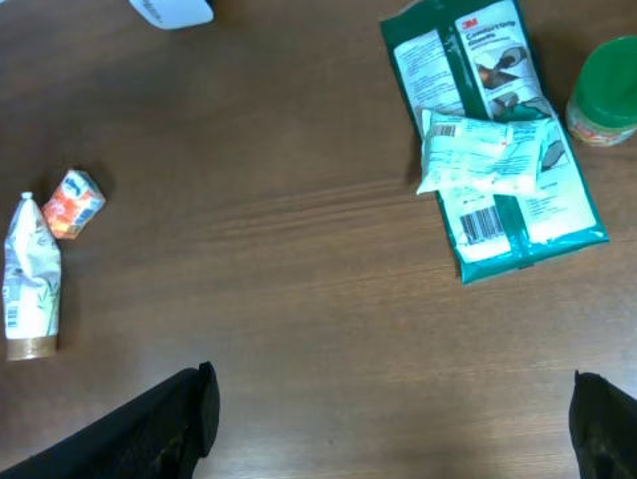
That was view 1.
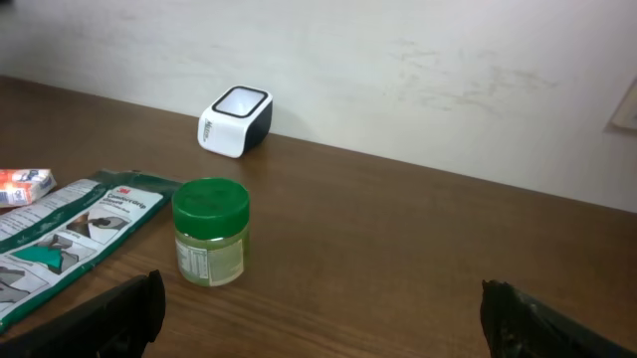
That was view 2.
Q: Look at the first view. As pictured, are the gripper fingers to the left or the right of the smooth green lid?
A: left
